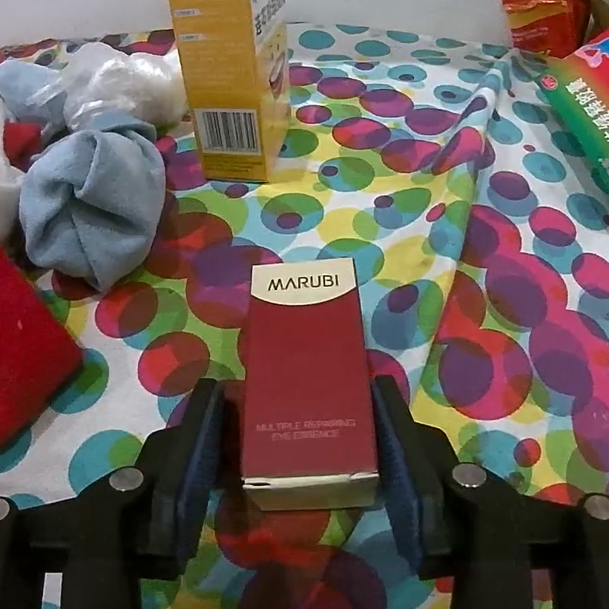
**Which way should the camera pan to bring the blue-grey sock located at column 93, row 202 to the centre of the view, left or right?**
Left

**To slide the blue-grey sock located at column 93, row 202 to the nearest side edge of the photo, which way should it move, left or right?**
Left

